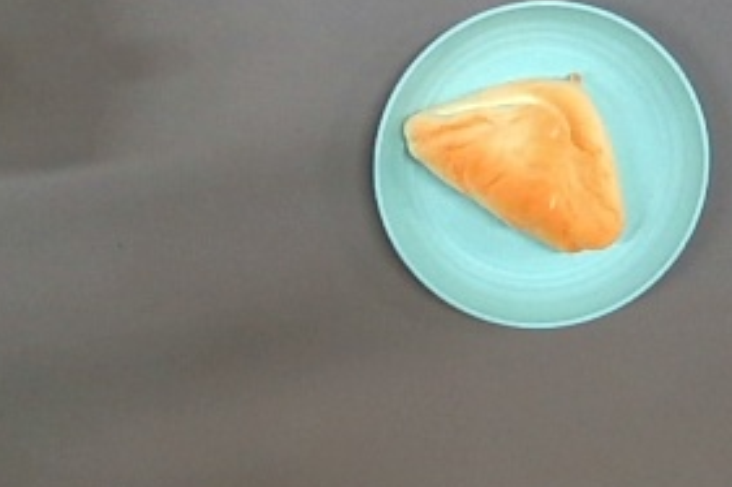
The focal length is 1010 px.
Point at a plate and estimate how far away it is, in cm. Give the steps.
Location: (483, 266)
Edge pixels: (376, 164), (707, 164)
Apparent size = 707 - 376 = 331 px
Real size ≈ 19.9 cm
Distance from the camera = focal length * real size / apparent size = 1010 * 19.9 / 331 = 60.7 cm
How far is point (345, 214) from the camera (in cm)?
63.0
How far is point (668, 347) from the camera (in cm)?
64.6
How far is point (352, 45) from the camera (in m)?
0.603
